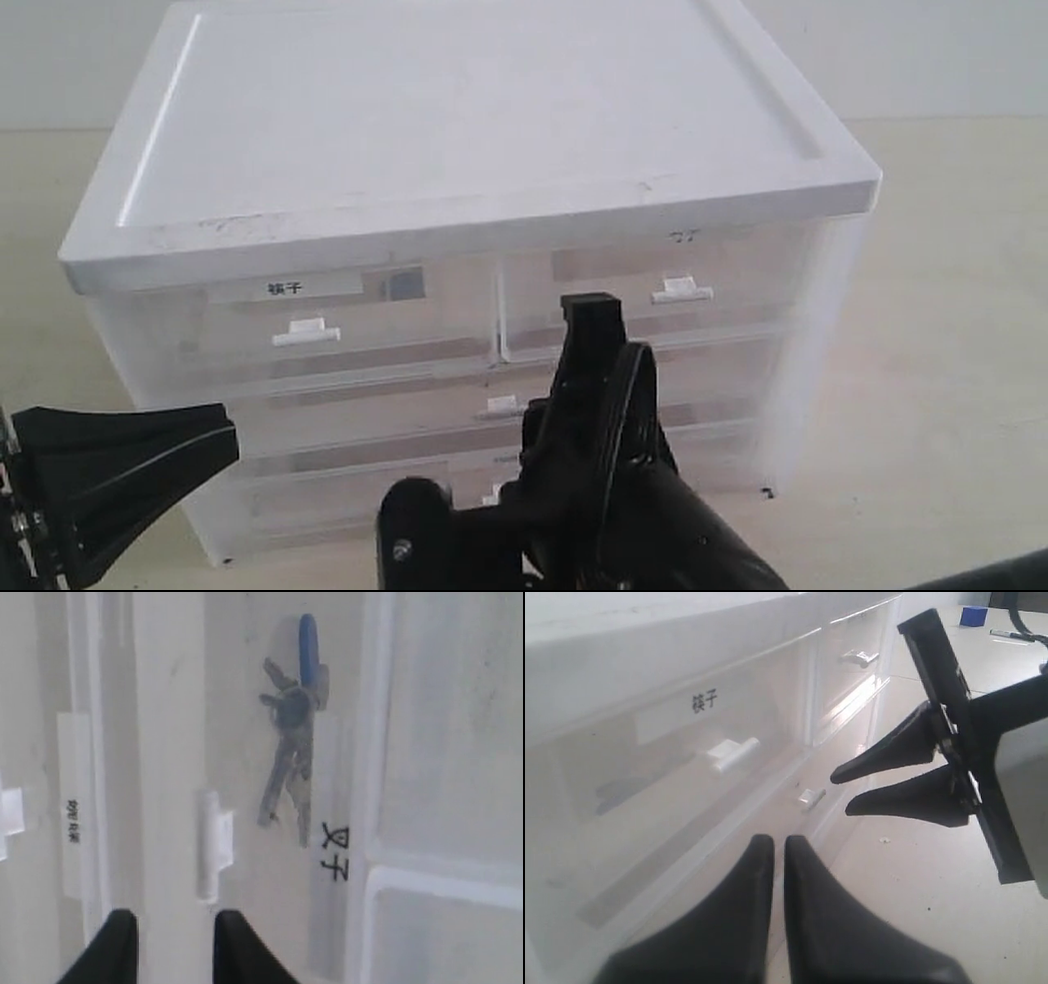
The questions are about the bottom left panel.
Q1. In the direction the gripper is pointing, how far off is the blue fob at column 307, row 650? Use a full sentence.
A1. Along the gripper's pointing direction, the blue fob at column 307, row 650 lies ahead of the fingertips by 4.7 cm.

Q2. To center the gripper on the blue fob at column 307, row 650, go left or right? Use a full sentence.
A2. To line up with the blue fob at column 307, row 650, the gripper must shift right.

